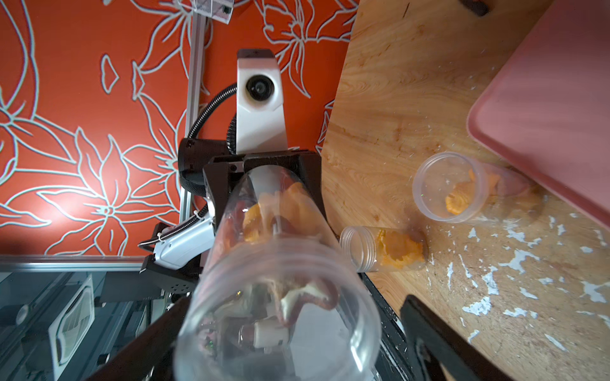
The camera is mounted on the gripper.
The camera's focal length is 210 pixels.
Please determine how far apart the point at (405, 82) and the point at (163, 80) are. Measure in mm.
Approximately 608 mm.
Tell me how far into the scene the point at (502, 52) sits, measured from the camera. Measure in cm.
27.6 cm or so.
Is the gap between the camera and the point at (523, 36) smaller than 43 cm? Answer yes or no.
yes
